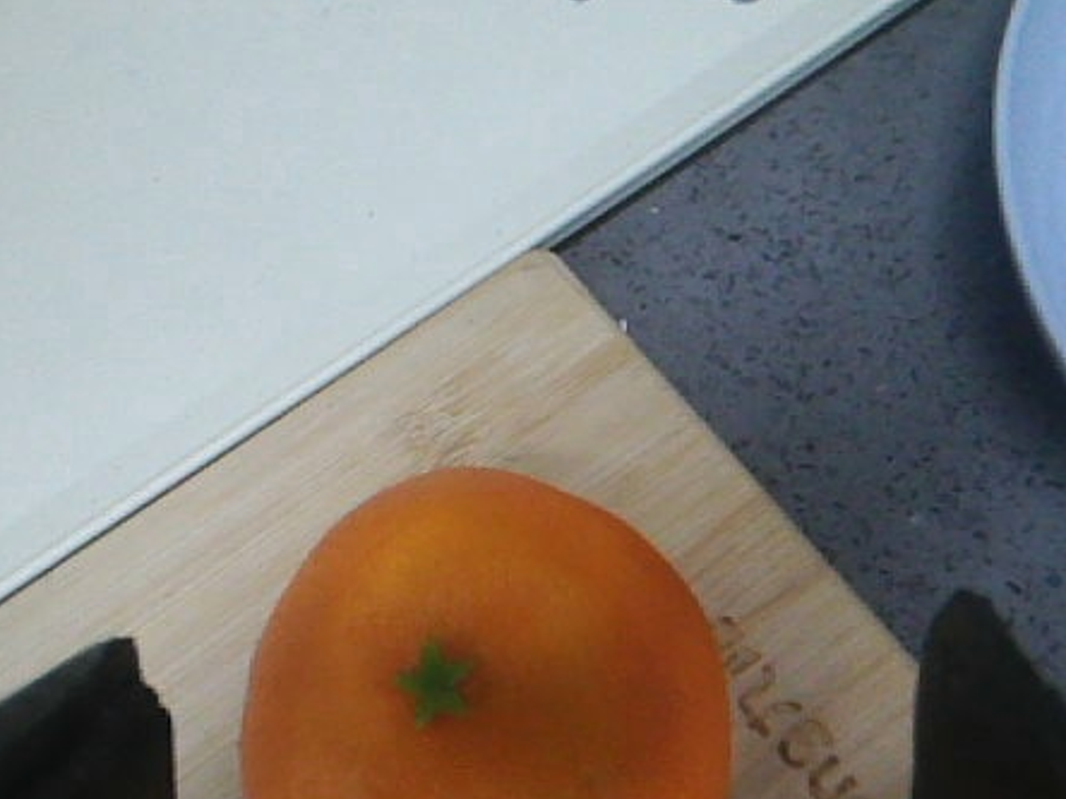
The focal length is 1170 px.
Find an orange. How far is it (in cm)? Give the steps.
Pixel: (486, 716)
Opposite edges: (243, 722), (728, 722)
Apparent span = 728 - 243 = 485 px
True span ≈ 7.2 cm
Depth = focal length · true span / apparent span = 1170 · 7.2 / 485 = 17.4 cm
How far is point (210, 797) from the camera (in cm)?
21.1
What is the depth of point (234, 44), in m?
0.290
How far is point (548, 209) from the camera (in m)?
0.259
